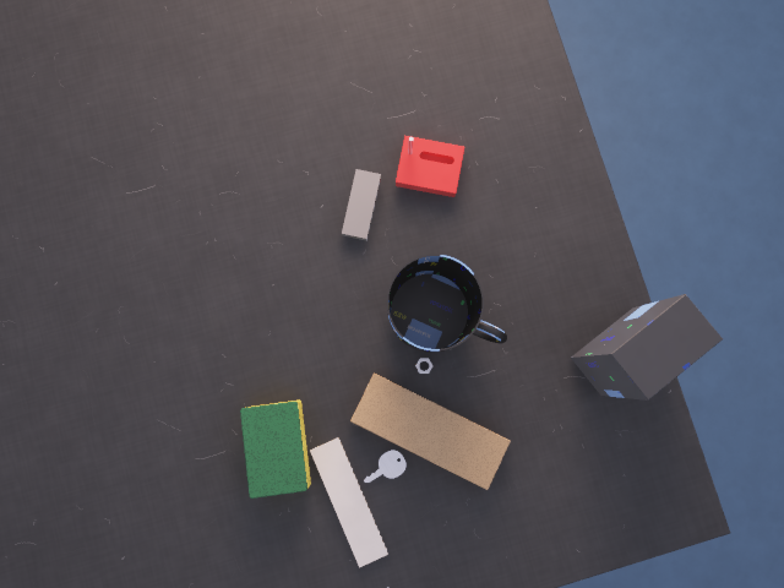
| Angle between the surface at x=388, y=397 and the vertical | 90° |
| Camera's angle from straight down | 7° |
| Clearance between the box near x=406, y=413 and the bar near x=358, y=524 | 0.9 in |
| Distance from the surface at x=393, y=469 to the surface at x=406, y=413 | 2.5 in |
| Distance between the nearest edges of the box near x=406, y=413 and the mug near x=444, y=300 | 1.6 in |
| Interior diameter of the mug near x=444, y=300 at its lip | 3.4 in |
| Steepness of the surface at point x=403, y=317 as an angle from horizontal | 0° |
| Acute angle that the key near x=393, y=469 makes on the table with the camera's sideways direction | 31° |
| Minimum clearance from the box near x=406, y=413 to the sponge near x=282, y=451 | 2.0 in |
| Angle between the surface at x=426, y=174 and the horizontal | 0° |
